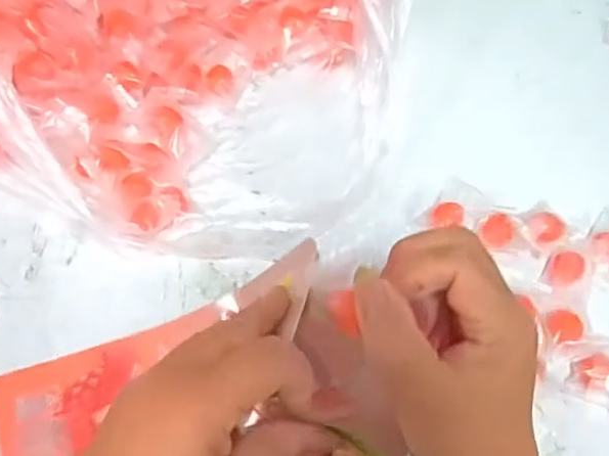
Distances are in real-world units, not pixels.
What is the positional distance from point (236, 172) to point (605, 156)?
0.258 metres

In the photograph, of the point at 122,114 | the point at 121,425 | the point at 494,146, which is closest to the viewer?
the point at 121,425

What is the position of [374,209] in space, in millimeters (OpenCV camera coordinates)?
(46, -13, 414)

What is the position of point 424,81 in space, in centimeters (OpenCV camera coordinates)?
(8.6, -10.6, 44.9)

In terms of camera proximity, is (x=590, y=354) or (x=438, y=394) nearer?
(x=438, y=394)

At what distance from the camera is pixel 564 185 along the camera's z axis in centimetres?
42.7

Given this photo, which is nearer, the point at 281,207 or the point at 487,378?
the point at 487,378

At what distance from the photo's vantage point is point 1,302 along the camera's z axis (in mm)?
373

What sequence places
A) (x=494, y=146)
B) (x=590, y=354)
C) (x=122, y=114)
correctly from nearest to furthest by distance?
(x=590, y=354), (x=122, y=114), (x=494, y=146)

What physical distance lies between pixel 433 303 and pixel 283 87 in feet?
0.816

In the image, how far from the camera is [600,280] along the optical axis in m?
0.390

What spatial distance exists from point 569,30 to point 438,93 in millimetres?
135

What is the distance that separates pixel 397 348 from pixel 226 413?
2.75 inches

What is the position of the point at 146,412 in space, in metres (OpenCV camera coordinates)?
(-0.056, 0.066, 0.224)

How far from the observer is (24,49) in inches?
15.15

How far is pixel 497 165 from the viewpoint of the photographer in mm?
432

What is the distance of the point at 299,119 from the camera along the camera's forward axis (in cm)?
43.9

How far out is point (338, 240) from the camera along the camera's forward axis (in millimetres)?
405

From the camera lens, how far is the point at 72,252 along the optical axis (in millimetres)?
388

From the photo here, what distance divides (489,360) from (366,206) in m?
0.184

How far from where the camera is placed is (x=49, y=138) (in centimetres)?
38.7

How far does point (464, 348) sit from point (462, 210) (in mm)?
159

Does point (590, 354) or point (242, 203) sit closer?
point (590, 354)
